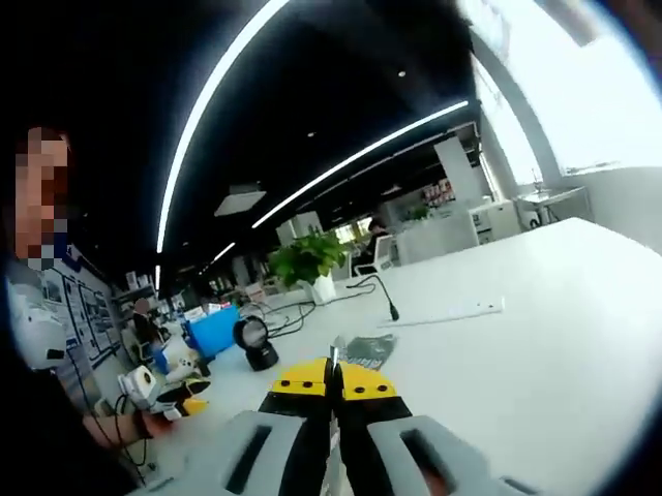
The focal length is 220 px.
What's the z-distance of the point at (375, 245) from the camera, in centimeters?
290.5

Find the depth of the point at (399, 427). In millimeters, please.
51

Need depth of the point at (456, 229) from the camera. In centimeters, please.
98.2

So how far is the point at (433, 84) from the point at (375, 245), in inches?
104.0

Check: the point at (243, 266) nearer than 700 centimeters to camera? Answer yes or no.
Yes.

